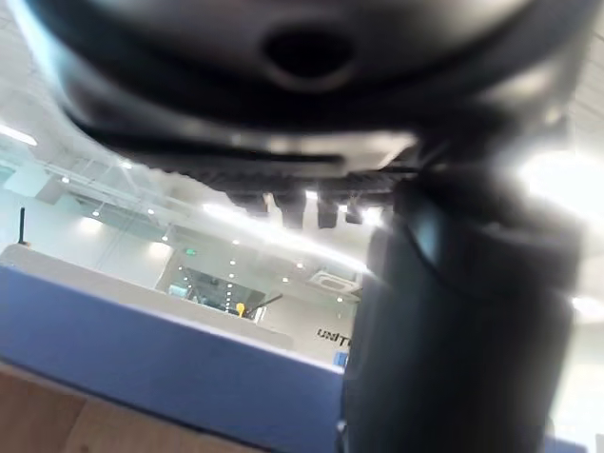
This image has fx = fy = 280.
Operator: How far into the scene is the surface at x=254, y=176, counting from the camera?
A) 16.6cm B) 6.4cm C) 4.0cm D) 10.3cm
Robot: B
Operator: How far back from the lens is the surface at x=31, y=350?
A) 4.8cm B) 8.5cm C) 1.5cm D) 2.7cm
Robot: B
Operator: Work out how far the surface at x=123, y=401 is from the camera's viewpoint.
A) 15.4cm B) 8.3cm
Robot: B
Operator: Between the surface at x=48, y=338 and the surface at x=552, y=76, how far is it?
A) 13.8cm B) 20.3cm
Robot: A
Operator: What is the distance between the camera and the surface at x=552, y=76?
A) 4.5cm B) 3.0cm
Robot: A
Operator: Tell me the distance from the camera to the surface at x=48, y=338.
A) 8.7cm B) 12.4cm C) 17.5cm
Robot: A
